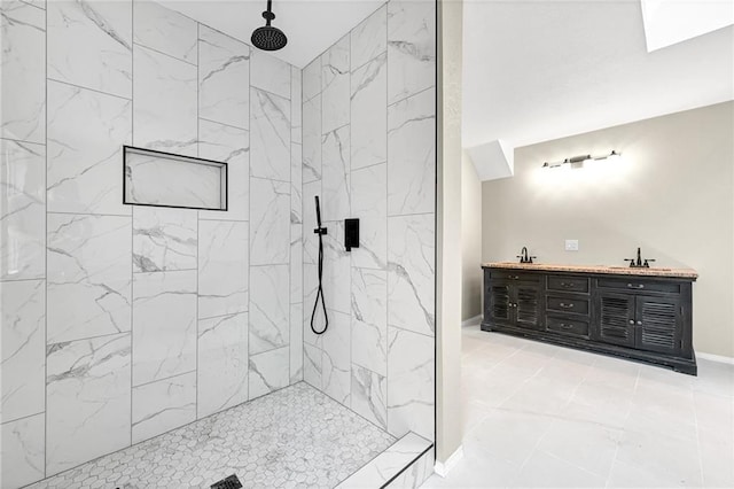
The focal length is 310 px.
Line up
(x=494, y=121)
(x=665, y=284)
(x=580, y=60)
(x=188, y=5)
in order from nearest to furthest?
(x=188, y=5) → (x=580, y=60) → (x=665, y=284) → (x=494, y=121)

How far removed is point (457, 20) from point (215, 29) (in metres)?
1.53

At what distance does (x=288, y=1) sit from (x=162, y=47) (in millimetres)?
784

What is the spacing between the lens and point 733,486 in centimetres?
154

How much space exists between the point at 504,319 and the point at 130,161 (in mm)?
4196

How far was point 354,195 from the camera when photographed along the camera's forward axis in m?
2.02

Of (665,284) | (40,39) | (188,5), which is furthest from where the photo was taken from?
(665,284)

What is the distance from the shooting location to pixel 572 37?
2.18 meters

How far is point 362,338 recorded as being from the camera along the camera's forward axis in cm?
197

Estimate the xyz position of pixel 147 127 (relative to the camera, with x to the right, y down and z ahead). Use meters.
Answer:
(-1.25, -0.66, 1.76)

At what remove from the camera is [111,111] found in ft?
5.43

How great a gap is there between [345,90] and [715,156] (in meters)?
3.83

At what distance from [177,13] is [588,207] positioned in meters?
4.56

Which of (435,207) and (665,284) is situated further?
(665,284)

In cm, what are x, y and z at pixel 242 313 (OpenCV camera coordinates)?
(-86, 48, 214)

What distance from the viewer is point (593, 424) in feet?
6.73

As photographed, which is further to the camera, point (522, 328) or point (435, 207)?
point (522, 328)

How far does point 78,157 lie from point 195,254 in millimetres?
733

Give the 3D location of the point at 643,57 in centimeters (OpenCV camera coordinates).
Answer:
(216, -145, 240)

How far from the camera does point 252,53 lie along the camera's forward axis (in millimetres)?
2186

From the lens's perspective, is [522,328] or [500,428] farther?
[522,328]

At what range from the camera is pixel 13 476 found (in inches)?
54.9

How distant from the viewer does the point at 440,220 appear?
1.54 m
